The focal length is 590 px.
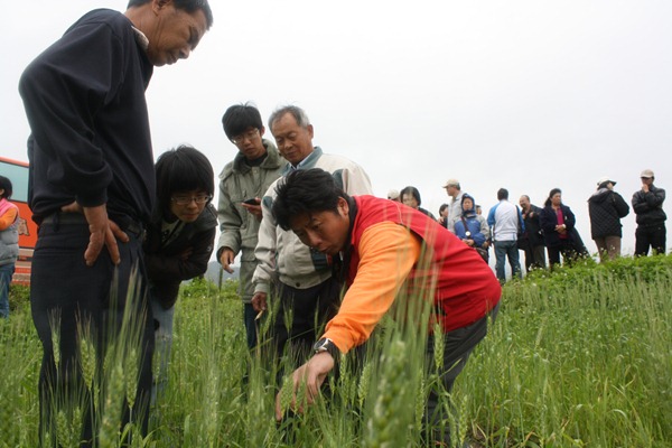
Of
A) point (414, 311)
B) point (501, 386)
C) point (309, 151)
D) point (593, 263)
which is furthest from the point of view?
point (593, 263)

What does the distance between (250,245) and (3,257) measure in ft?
14.6

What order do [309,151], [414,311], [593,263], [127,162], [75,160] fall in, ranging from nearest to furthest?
[414,311], [75,160], [127,162], [309,151], [593,263]

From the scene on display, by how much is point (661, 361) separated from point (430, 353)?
117 cm

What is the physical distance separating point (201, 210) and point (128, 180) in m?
0.63

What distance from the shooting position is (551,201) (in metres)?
11.5

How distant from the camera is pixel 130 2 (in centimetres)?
229

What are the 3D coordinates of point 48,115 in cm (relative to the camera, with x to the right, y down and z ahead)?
(-87, -33, 177)

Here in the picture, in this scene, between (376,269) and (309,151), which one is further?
(309,151)

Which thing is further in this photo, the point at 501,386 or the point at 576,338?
the point at 576,338

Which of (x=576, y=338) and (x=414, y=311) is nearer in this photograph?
(x=414, y=311)

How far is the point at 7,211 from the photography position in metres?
7.02

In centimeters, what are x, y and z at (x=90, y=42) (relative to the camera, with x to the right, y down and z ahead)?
(-80, -59, 190)

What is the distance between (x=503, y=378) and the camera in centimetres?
289

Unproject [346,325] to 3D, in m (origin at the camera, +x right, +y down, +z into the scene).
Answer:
(0.03, 0.33, 1.91)

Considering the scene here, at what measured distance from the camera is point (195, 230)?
285 centimetres

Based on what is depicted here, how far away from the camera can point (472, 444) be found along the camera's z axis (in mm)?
2781

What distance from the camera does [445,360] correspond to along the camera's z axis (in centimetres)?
248

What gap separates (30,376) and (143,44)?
1803 mm

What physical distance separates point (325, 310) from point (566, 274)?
245 inches

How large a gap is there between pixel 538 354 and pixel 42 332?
2227 millimetres

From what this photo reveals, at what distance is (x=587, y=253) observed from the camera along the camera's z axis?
11.3 metres

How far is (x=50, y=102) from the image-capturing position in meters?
1.78
